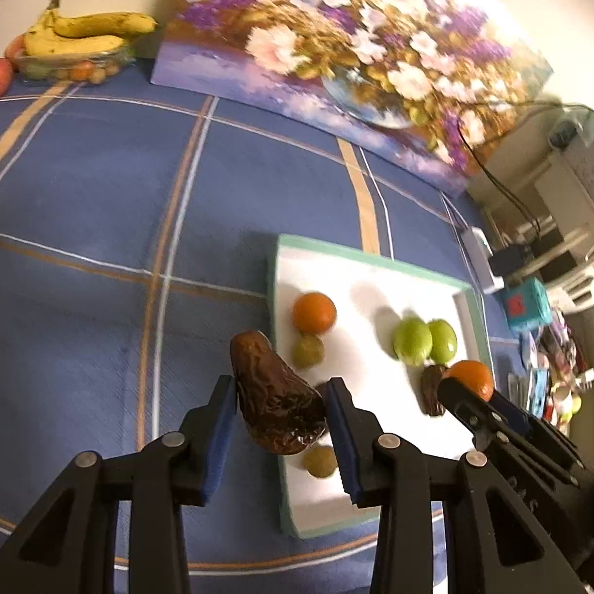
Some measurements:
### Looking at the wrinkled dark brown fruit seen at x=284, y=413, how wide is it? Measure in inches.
roughly 1.0 inches

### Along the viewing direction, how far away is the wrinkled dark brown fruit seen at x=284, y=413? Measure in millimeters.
roughly 104 millimeters

